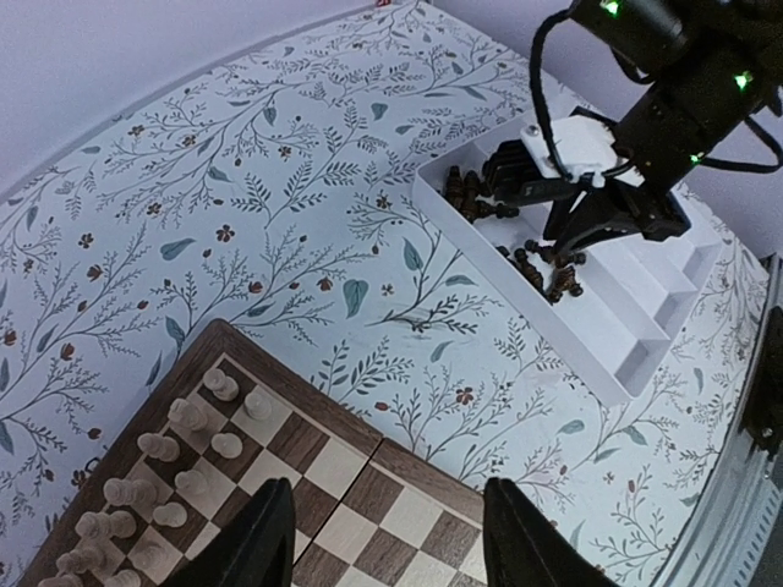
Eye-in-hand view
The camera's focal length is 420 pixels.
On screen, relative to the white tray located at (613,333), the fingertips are lower.
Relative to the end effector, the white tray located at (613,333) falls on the right.
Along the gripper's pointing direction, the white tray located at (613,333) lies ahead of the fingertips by 22.5 centimeters.
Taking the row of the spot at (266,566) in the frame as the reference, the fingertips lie above it.
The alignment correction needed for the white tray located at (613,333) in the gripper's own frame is 20.2 centimeters to the right and 9.5 centimeters down.
